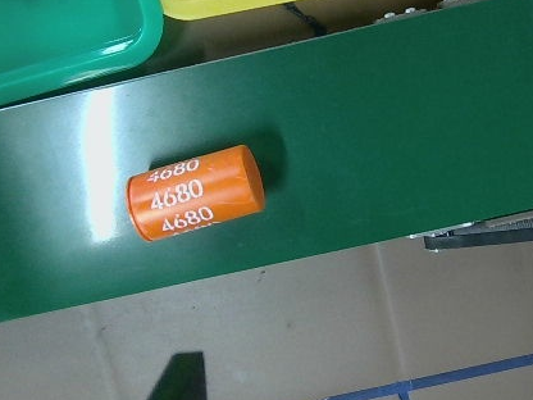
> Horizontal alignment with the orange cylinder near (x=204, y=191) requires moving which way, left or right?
Confirmed: left.
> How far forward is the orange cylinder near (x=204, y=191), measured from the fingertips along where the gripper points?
Around 23 cm to go.
